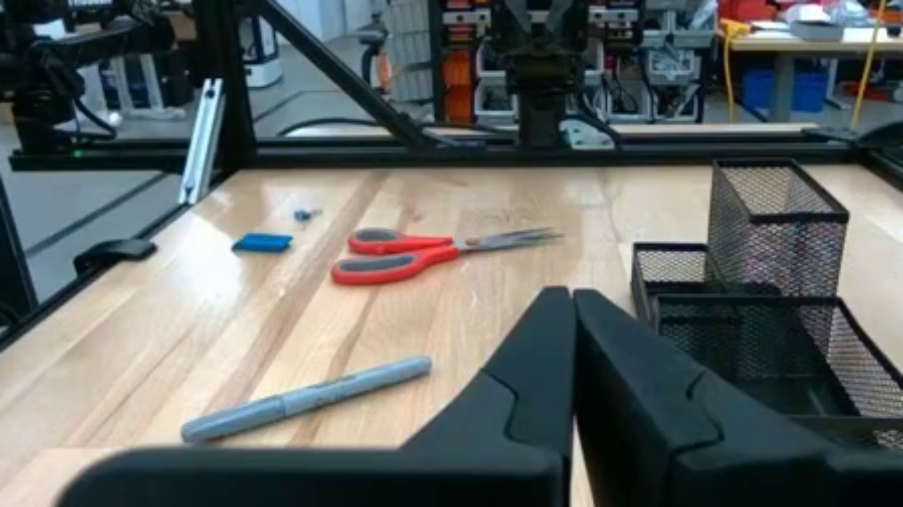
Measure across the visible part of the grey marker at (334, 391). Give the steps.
True size ≈ 13.6 cm
Opposite edges: (182, 436), (431, 363)
Size in the image = √((431 - 182)² + (436 - 363)²) = 259 px
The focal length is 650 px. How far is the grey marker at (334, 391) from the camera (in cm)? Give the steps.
Distance from the camera = focal length · true size / size in the image = 650 · 13.6 / 259 = 34.1 cm
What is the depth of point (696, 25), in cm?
218.6
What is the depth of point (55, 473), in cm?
31.6
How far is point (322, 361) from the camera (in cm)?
40.1
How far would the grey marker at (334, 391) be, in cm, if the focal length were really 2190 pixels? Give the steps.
Distance from the camera = focal length · true size / size in the image = 2190 · 13.6 / 259 = 115.0 cm
